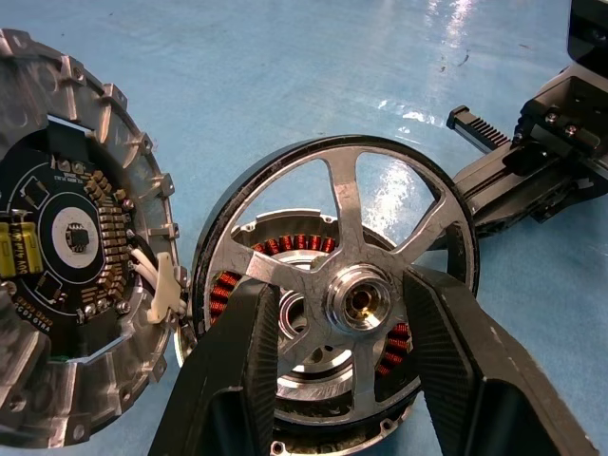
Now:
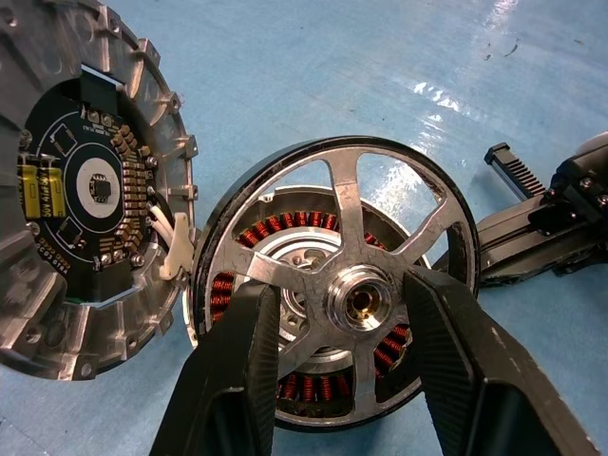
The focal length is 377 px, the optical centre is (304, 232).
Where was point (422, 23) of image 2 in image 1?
[376, 46]
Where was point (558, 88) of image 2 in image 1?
[513, 88]
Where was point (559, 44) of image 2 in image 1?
[506, 49]
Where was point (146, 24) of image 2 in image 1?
[114, 80]
